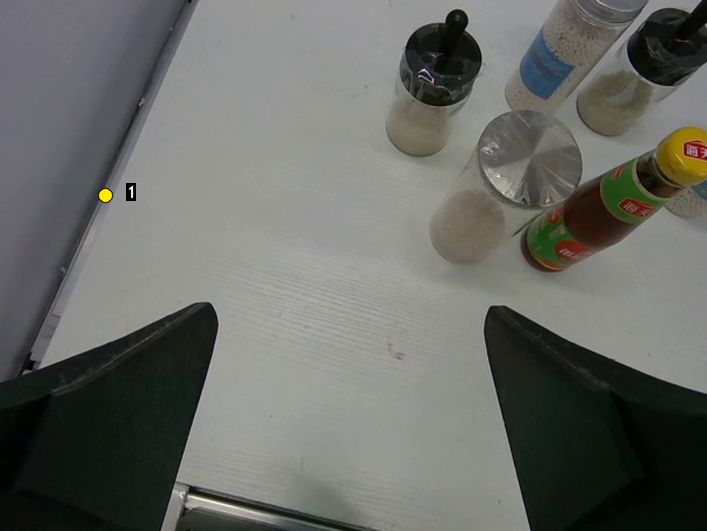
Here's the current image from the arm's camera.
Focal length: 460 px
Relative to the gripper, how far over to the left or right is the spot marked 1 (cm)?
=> left by 25
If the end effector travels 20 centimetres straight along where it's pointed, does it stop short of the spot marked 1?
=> yes
